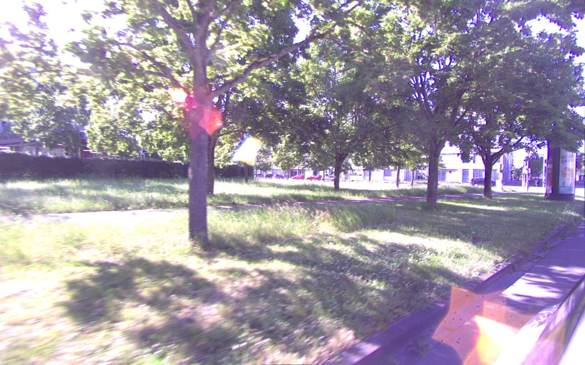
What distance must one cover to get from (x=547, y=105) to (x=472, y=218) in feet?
12.7

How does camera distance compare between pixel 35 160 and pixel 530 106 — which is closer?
pixel 530 106

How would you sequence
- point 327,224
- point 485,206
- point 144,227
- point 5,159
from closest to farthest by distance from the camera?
point 144,227
point 327,224
point 485,206
point 5,159

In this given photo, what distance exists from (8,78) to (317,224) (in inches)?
280

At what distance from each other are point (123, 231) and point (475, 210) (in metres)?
11.6

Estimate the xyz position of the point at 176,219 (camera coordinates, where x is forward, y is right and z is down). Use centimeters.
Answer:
(667, -247, 86)

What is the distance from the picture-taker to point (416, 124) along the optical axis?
9.03 metres

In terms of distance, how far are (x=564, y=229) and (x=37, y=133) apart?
116 feet

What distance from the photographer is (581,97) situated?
15893 mm

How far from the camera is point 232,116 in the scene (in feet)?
37.8

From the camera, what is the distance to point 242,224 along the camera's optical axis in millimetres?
6522

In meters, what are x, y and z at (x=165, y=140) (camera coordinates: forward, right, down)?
(35.67, -14.49, -4.34)

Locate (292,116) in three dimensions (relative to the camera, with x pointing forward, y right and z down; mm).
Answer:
(14465, 185, -2908)

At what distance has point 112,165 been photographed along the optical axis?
27744 millimetres

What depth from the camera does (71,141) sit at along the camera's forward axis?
25.3 meters

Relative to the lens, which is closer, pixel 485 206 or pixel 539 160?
pixel 485 206

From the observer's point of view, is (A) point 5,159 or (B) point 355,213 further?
(A) point 5,159

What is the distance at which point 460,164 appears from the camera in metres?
67.2

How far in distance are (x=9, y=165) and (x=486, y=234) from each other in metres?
29.4

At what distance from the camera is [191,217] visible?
18.5ft

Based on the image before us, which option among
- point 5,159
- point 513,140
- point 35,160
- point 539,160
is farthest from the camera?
point 539,160

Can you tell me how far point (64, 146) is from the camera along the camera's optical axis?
26.2 metres

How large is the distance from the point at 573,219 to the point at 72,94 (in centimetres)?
1601
